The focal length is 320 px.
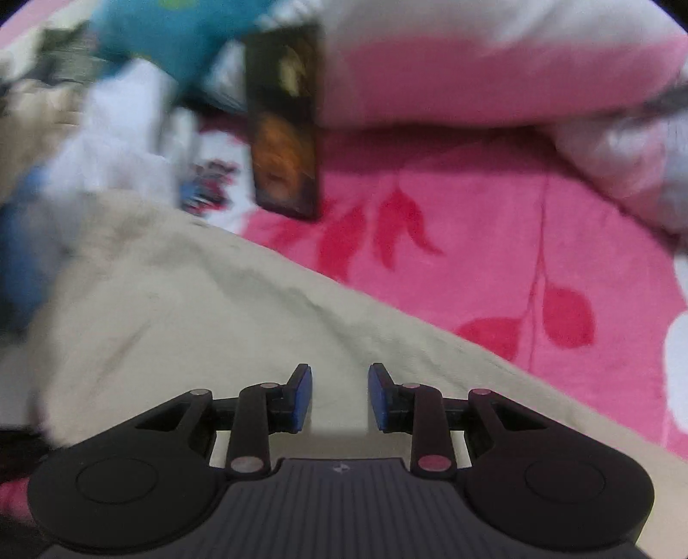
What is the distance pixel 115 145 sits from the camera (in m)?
0.202

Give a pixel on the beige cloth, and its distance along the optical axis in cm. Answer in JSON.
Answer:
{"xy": [194, 318], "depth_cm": 17.3}

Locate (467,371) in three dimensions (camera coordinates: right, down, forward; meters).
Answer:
(0.060, 0.038, 0.142)

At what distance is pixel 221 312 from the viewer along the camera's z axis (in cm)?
17.4

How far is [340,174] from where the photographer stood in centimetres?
26.3

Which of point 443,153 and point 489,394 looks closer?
point 489,394

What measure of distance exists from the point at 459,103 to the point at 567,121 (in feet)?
0.332

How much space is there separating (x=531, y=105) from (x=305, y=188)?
0.191 metres

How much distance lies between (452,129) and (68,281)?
365 millimetres

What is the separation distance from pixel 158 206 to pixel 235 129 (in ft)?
0.602

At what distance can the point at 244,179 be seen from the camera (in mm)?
280

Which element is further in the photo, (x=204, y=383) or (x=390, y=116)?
(x=390, y=116)

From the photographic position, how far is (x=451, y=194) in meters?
0.231

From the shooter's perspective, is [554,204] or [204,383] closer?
[204,383]

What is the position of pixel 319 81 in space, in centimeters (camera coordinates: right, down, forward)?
(-1.6, -14.5, 18.5)

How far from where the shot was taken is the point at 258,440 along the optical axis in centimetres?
6.4

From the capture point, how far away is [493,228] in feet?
0.685

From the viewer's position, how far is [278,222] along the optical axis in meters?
0.246
